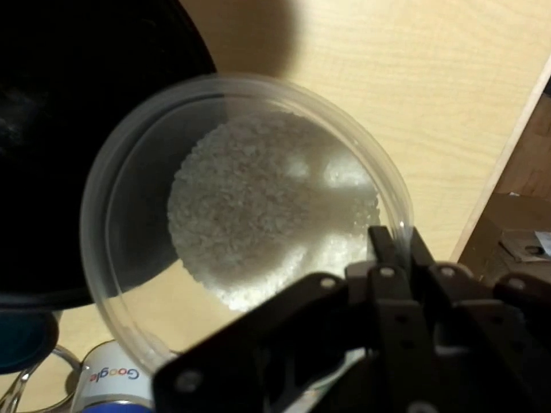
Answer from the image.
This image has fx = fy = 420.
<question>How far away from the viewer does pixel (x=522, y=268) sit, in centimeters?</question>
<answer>143.5 cm</answer>
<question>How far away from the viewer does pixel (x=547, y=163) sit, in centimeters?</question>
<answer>164.5 cm</answer>
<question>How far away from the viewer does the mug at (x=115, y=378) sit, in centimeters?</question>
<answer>46.2 cm</answer>
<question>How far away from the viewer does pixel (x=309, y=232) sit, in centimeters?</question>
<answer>19.5 cm</answer>
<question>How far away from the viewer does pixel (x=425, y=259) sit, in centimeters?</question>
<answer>13.5 cm</answer>
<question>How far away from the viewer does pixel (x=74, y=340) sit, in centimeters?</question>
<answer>50.0 cm</answer>
